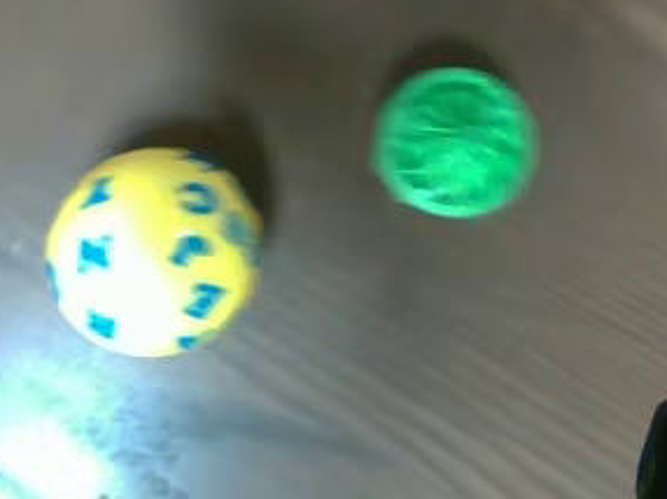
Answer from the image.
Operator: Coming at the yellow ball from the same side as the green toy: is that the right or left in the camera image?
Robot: Right.
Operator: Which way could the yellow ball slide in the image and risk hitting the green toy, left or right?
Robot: Right.
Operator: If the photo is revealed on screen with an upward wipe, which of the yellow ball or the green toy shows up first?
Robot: The yellow ball.
